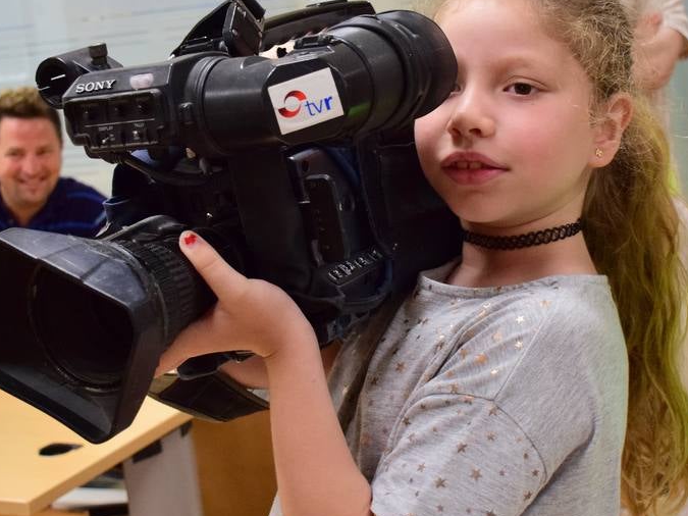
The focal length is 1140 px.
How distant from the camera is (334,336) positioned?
878 millimetres

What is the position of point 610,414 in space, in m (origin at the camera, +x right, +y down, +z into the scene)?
(0.21, 0.12, 0.88)

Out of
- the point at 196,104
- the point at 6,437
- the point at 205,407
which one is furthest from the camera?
the point at 6,437

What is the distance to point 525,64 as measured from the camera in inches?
35.8

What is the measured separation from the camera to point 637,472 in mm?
1101

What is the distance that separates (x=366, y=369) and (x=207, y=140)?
27 cm

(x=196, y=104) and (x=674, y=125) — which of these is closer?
(x=196, y=104)

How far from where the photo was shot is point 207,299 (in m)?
0.83

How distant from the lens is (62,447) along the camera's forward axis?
208cm

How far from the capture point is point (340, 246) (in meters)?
0.86

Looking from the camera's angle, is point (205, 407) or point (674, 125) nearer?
point (205, 407)

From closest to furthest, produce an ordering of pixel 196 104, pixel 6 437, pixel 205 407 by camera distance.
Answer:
pixel 196 104 → pixel 205 407 → pixel 6 437

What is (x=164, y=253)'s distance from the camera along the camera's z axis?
809mm

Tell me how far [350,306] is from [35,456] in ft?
4.32

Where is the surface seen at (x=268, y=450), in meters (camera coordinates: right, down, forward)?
(-0.18, 0.45, 2.73)

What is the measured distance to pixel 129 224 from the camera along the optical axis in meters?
0.88

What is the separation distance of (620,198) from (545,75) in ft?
0.69

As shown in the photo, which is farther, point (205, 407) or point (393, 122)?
point (205, 407)

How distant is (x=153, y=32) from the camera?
3747mm

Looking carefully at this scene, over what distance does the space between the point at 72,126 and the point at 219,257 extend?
0.14 m

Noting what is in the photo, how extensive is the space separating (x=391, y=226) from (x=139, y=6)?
3.02m

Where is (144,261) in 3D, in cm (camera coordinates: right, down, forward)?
(-14, 0, 79)

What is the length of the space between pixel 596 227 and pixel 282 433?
0.38 meters
